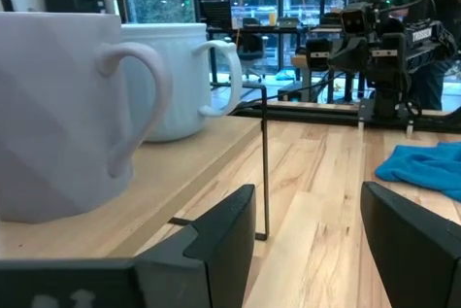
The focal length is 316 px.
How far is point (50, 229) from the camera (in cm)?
15.4
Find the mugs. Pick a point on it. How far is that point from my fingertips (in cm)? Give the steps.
Where the fingertips would meet: at (306, 197), depth ≈ 11.0 cm
Mugs: at (52, 110), depth ≈ 14.0 cm
Ahead = object depth - fingertip depth = 14.0 - 11.0 = 3.0 cm
Right of the fingertips ≈ -11.1 cm
Down from the fingertips ≈ -3.4 cm
Total distance = √(ahead² + right² + down²) = √(3.0² + (-11.1)² + (-3.4)²) = 12.0 cm
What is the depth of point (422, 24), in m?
0.711
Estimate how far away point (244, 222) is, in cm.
8.6
